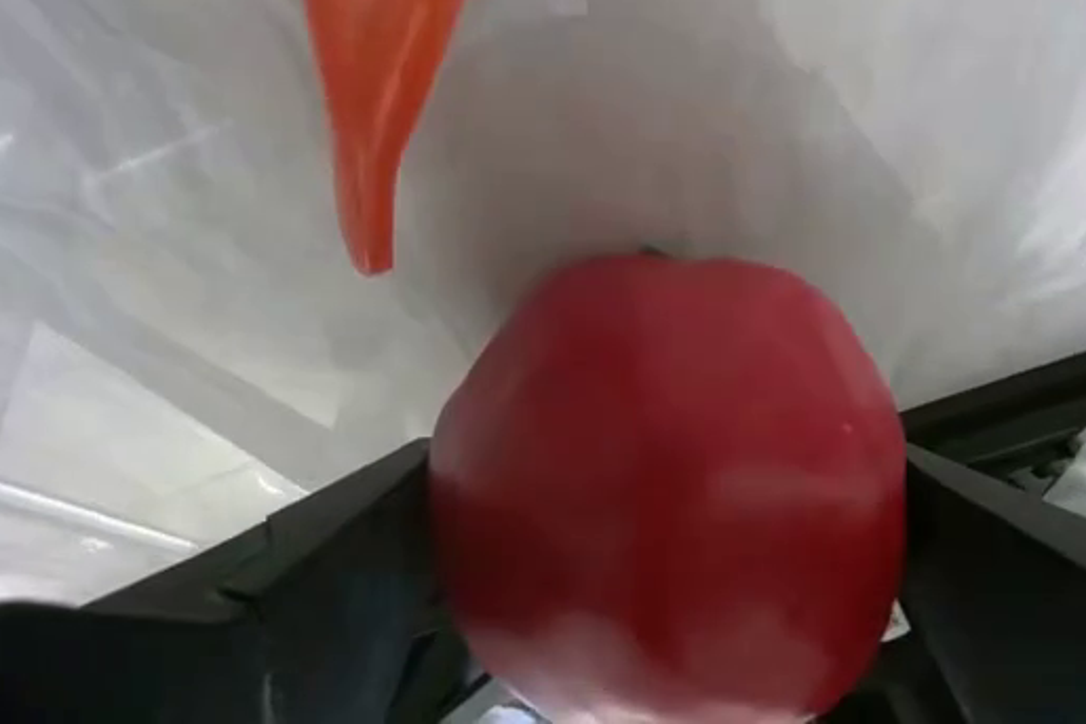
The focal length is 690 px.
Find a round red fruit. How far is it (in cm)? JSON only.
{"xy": [665, 387], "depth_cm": 7.9}
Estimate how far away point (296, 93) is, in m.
0.077
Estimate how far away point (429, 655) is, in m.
0.198
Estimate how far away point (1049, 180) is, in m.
0.123
